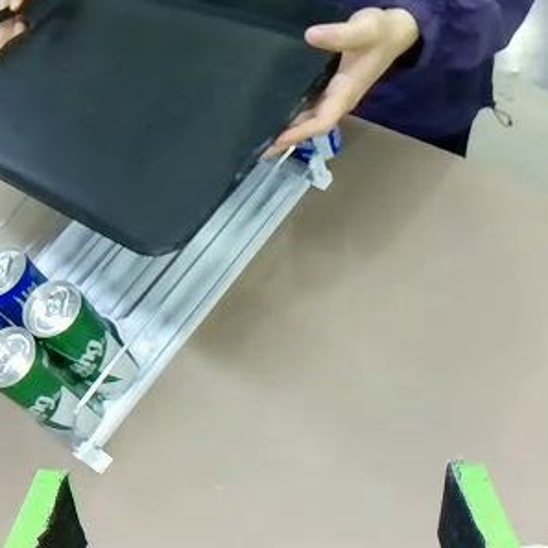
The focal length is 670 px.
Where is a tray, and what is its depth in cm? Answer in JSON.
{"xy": [150, 82], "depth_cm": 58.0}
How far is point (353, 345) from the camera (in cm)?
59.6
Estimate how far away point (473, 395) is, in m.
0.548
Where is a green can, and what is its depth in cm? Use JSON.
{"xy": [59, 316], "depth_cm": 50.0}
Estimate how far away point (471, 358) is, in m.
0.565
